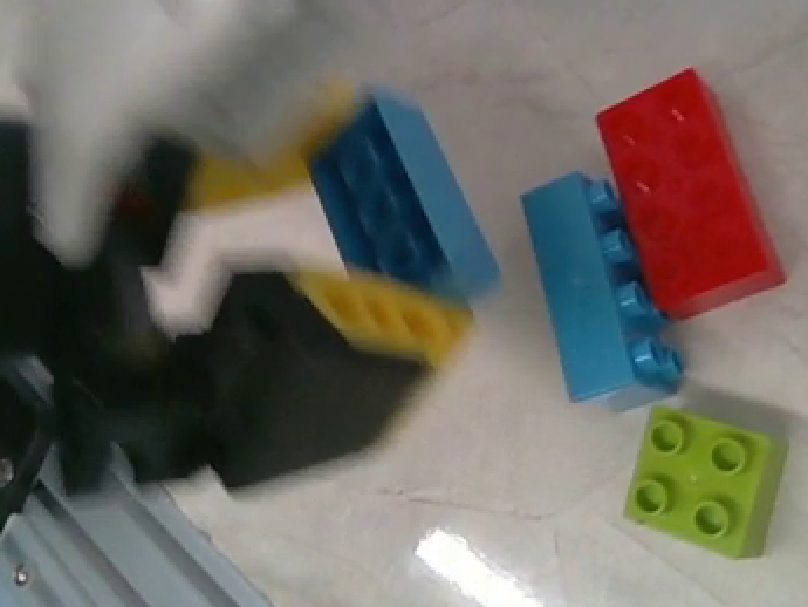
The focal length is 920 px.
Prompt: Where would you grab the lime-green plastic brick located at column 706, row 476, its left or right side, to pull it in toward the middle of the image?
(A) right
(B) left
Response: (B)

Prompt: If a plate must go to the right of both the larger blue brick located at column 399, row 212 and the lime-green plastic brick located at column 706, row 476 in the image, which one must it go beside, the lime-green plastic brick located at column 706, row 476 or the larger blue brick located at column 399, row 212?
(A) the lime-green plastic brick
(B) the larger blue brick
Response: (A)

